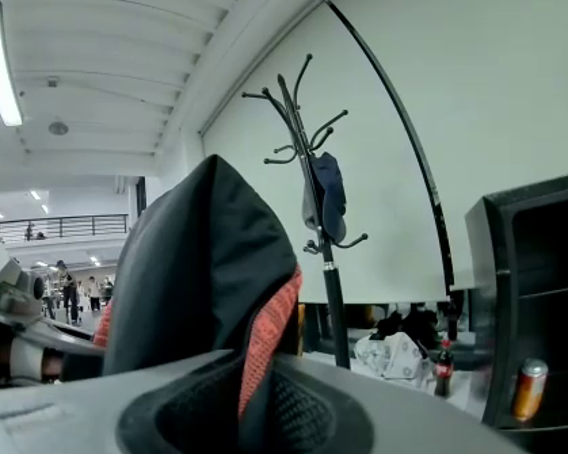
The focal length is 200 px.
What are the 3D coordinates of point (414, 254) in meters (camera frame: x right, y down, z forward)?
(0.534, 0.100, 0.781)

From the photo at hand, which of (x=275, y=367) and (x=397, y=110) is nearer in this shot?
(x=275, y=367)

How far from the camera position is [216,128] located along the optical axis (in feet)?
6.264

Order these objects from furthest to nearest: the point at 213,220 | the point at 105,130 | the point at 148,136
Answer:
the point at 148,136
the point at 105,130
the point at 213,220

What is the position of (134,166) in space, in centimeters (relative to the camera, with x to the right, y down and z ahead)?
(-218.0, -97.5, 253.6)

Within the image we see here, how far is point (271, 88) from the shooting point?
4.415ft

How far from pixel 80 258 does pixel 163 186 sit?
5.974 m

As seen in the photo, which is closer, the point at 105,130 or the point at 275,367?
the point at 275,367

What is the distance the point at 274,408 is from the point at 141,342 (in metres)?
0.081

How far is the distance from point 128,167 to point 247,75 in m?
2.224

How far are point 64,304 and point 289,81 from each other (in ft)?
19.792

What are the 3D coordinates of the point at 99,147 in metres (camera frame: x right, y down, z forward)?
(-2.380, -1.150, 2.003)

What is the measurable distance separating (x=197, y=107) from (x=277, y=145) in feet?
3.862

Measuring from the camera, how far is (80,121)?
1.528 m

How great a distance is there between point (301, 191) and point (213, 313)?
112.2 centimetres

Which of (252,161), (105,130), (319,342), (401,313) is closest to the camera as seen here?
(401,313)

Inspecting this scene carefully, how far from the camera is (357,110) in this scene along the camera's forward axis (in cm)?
94.1

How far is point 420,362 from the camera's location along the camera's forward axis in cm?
66.4

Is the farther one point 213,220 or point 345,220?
point 345,220

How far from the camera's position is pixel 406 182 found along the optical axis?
807mm

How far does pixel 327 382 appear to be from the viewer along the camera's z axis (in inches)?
2.76

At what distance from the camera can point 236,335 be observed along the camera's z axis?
0.331 feet

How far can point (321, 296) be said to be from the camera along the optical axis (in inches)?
42.38
